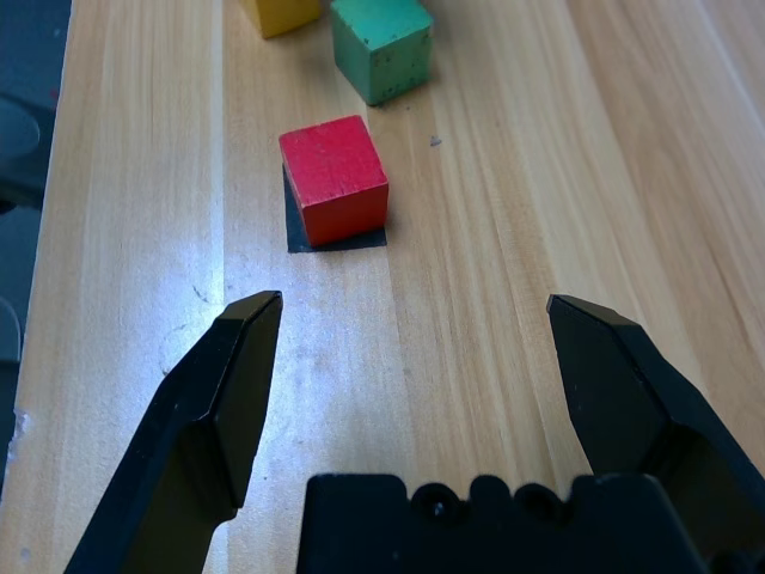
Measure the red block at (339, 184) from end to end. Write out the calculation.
True span ≈ 5.3 cm
Edges: (320, 125), (355, 234)
Apparent span = √((355 - 320)² + (234 - 125)²) = 114 px
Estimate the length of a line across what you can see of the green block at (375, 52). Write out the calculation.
True span ≈ 5.4 cm
Edges: (335, 52), (429, 52)
Apparent span = 429 - 335 = 94 px
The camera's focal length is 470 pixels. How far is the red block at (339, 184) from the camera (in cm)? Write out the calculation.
Depth = focal length × true span / apparent span = 470 × 5.3 / 114 = 21.9 cm
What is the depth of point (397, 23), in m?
0.247
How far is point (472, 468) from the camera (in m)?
0.192
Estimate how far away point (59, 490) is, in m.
0.188
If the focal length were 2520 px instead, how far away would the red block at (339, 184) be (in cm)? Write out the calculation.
Depth = focal length × true span / apparent span = 2520 × 5.3 / 114 = 117.2 cm
